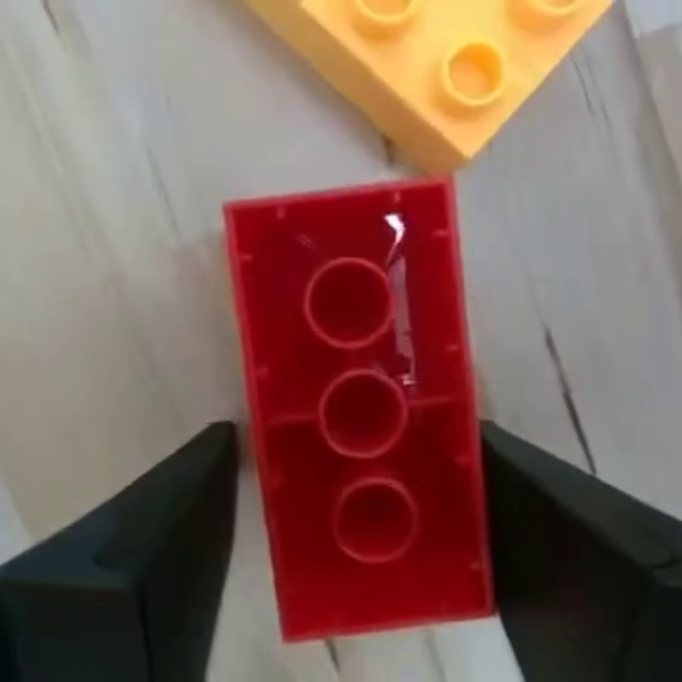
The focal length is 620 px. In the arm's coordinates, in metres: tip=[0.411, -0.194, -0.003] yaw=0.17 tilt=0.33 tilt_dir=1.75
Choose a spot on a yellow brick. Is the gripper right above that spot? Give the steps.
Yellow brick: pixel (453, 55)
Going straight down, the gripper lands at: (349, 450)
Gap right in the picture ≈ 0.012 m
Gap up in the picture ≈ 0.061 m
Picture right, in the arm's axes = (cos(yaw), sin(yaw)) = (cos(0.17), sin(0.17)) = (0.986, 0.169)
Picture up, in the arm's axes = (-sin(yaw), cos(yaw)) = (-0.169, 0.986)
Move = gap right · picture right + gap up · picture up = 0.012 · (0.986, 0.169) + 0.061 · (-0.169, 0.986) = (0.002, 0.062) m
Target = tip + move = (0.411, -0.194) + (0.002, 0.062) = (0.413, -0.132) m
Distance to move = √(0.002² + 0.062²) = 0.062 m
Lined up (within 0.02 m)? 0.062 ≥ 0.02, so no
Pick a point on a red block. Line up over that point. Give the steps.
Red block: pixel (362, 402)
Going straight down, the gripper lands at: (349, 450)
Gap right in the picture ≈ 0.000 m
Gap up in the picture ≈ 0.011 m
Picture right, in the arm's axes = (cos(yaw), sin(yaw)) = (cos(0.17), sin(0.17)) = (0.986, 0.169)
Picture up, in the arm's axes = (-sin(yaw), cos(yaw)) = (-0.169, 0.986)
Move = gap right · picture right + gap up · picture up = 0.000 · (0.986, 0.169) + 0.011 · (-0.169, 0.986) = (-0.002, 0.011) m
Target = tip + move = (0.411, -0.194) + (-0.002, 0.011) = (0.409, -0.183) m
Distance to move = √((-0.002)² + 0.011²) = 0.011 m
Lined up before the move (within 0.02 m)? 0.011 < 0.02, so yes
